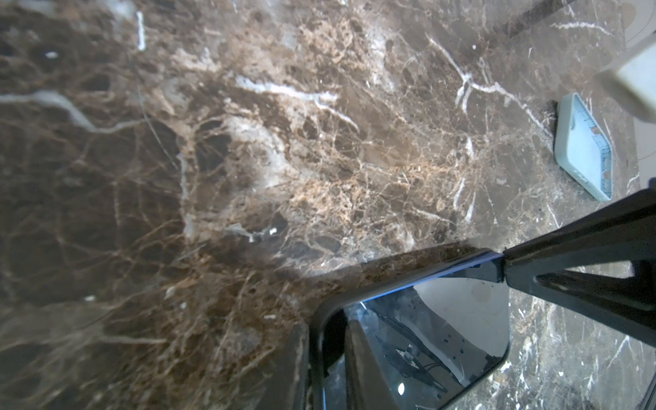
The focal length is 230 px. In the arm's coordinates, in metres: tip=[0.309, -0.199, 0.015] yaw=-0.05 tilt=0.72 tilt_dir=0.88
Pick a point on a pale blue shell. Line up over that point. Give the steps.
Pale blue shell: at (585, 149)
Going straight down, the gripper lands at: (323, 337)
Gap right in the image ≈ 0.357 m
Gap up in the image ≈ 0.128 m
Image right, in the arm's axes = (cos(yaw), sin(yaw)) = (cos(-0.05), sin(-0.05)) = (0.999, -0.050)
Image up, in the arm's axes = (-sin(yaw), cos(yaw)) = (0.050, 0.999)
Move = gap right · image right + gap up · image up = 0.357 · (0.999, -0.050) + 0.128 · (0.050, 0.999) = (0.363, 0.110) m
Target = tip + move = (0.309, -0.199) + (0.363, 0.110) = (0.672, -0.089) m
Distance to move = √(0.363² + 0.110²) = 0.379 m
Lined up to begin with (within 0.02 m)? 0.379 ≥ 0.02, so no
